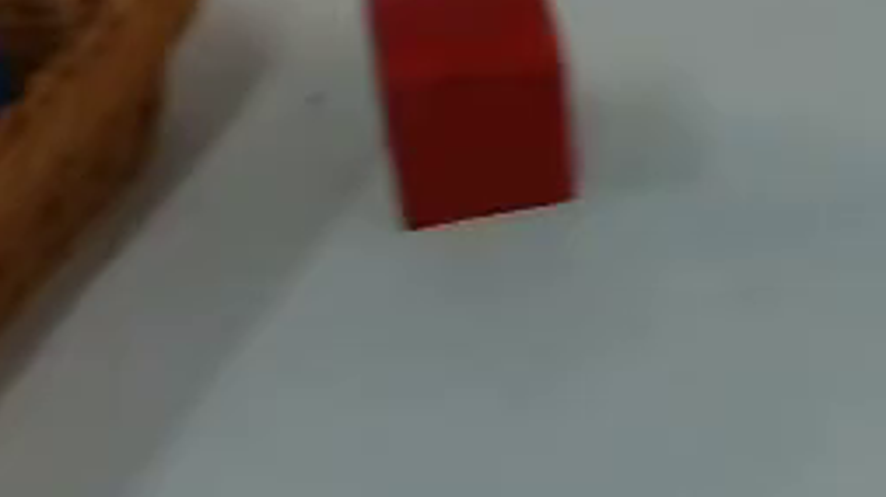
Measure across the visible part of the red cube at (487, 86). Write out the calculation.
True span ≈ 4.8 cm
Endpoints: (382, 105), (561, 74)
Span in pixels = √((561 − 382)² + (105 − 74)²) = 182 px
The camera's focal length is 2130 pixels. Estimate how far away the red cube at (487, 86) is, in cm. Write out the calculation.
Distance from the camera = focal length × true span / span in pixels = 2130 × 4.8 / 182 = 56.2 cm
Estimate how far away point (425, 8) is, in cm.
57.0
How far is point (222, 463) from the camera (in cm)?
53.4
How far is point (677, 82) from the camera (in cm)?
62.8
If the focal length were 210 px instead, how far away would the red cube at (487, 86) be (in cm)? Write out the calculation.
Distance from the camera = focal length × true span / span in pixels = 210 × 4.8 / 182 = 5.5 cm
